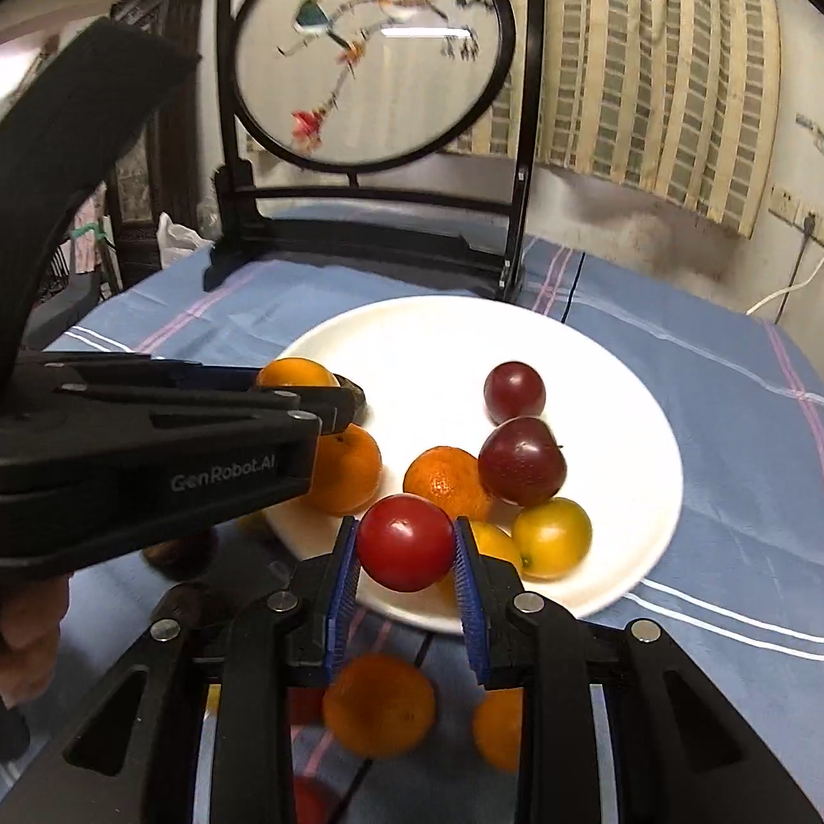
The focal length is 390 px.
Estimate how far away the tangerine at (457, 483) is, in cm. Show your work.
Real size ≈ 4.1 cm
Endpoints: (414, 460), (492, 503)
Apparent size = √((492 − 414)² + (503 − 460)²) = 89 px
Depth = focal length × real size ÷ apparent size = 390 × 4.1 ÷ 89 = 18.0 cm
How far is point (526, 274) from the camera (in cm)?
42.3
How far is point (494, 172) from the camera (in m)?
0.818
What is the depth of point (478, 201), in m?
0.313
